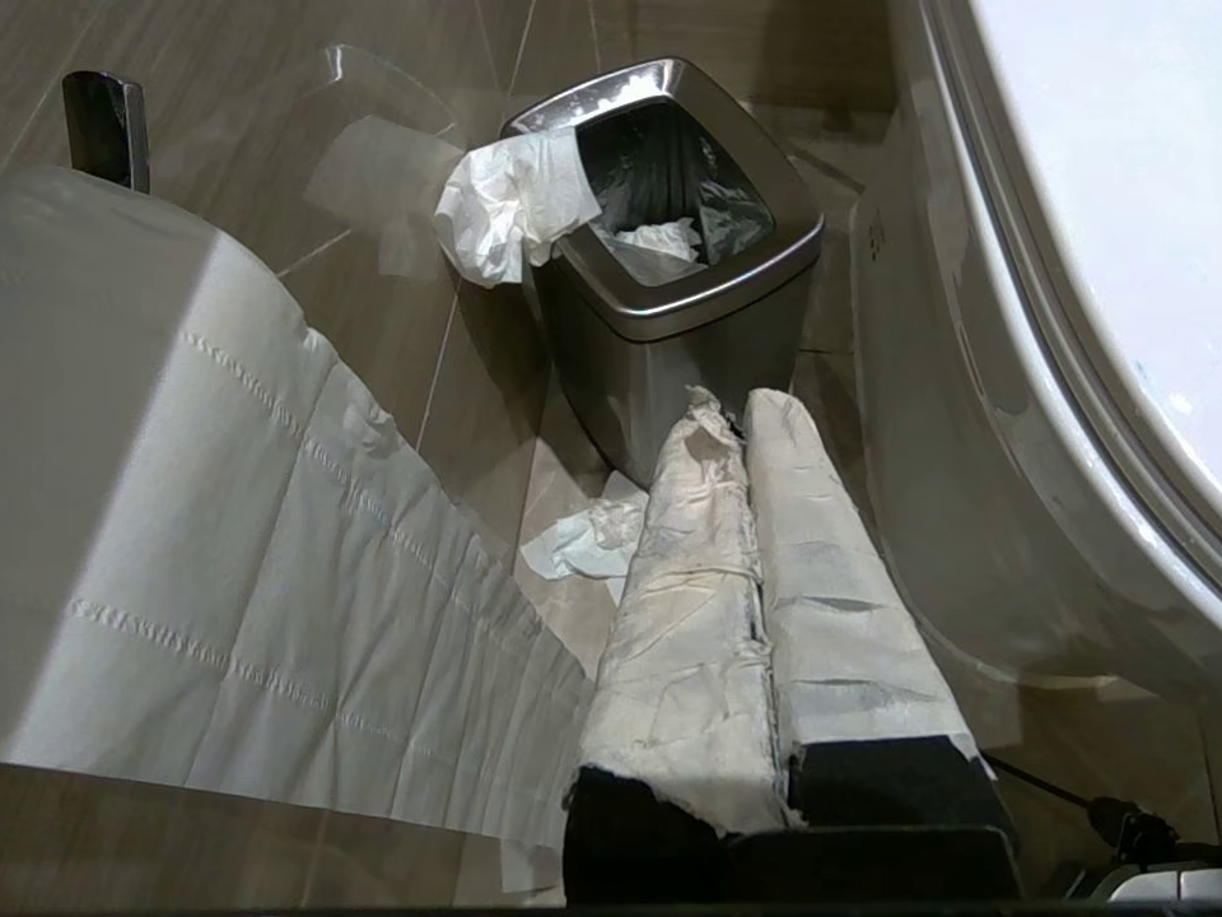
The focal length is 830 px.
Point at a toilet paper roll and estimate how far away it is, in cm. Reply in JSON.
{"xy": [84, 510], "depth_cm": 13.8}
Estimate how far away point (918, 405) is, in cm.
67.1
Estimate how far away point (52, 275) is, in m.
0.14
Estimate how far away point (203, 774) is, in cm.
16.4
